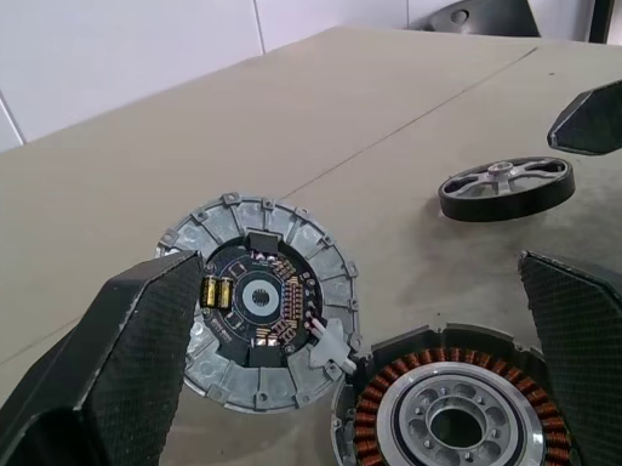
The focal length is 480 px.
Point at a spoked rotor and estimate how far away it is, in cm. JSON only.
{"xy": [507, 188], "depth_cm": 23.7}
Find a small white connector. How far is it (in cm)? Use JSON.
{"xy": [332, 348], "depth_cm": 13.4}
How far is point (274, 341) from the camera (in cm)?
13.1
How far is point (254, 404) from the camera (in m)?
0.12
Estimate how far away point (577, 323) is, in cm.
7.8
